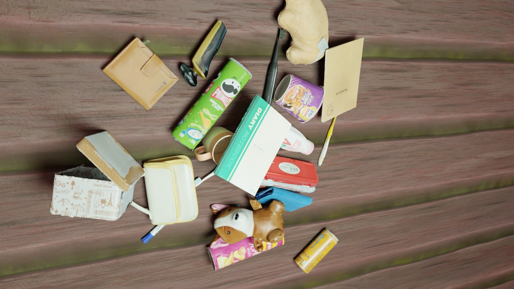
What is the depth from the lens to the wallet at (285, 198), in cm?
103.7
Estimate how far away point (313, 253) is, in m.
1.131
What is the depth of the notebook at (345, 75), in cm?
100.5
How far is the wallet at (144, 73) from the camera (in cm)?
83.0
